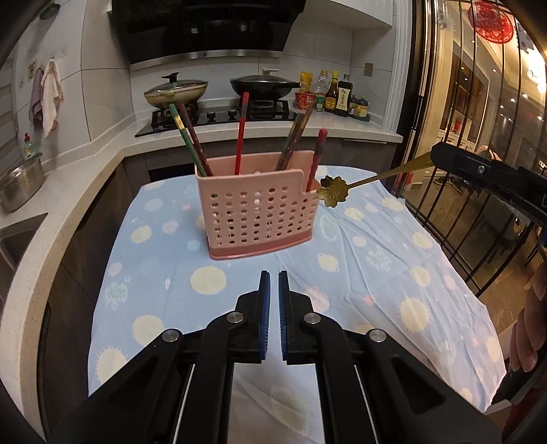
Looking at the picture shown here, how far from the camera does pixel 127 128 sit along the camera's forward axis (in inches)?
32.35

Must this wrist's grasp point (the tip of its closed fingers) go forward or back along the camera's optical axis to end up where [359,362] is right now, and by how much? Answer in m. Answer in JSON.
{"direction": "back", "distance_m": 0.070}

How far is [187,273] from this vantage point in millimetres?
297

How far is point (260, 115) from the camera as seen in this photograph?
0.874 meters

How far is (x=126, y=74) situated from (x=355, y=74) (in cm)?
144.9

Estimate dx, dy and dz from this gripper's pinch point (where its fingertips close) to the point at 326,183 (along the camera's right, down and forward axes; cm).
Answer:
(4.7, -6.9, 5.1)

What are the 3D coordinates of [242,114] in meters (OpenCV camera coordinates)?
(-0.045, -0.152, 0.268)

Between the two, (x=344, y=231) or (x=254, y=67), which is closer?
(x=344, y=231)

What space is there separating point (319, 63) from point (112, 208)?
140.9 cm

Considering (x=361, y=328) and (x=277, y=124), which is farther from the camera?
(x=277, y=124)

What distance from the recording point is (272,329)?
0.792ft

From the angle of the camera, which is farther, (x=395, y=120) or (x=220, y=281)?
(x=395, y=120)

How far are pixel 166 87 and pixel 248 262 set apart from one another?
85.1 centimetres

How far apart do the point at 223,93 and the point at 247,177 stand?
1.132 meters

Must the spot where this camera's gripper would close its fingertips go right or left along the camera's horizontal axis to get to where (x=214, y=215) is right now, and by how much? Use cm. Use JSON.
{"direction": "left", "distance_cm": 8.0}

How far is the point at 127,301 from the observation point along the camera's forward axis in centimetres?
24.0

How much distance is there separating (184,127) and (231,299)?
0.239 meters

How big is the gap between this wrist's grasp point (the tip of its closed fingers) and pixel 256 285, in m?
0.174

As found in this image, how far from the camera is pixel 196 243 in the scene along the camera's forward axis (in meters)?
0.346

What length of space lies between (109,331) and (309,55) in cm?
155.5

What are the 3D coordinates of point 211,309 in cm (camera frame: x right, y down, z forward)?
(-8.4, 11.8, 25.6)

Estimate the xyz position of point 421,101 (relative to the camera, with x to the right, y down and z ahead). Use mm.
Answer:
(787, -646, 782)

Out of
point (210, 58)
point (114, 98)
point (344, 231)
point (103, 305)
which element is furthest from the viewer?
point (210, 58)

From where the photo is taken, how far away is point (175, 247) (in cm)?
33.3

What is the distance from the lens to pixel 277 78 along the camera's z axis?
82.4 cm

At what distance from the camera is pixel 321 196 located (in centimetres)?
18.3

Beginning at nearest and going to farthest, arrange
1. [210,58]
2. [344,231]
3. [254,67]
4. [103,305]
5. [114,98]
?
1. [103,305]
2. [344,231]
3. [114,98]
4. [210,58]
5. [254,67]
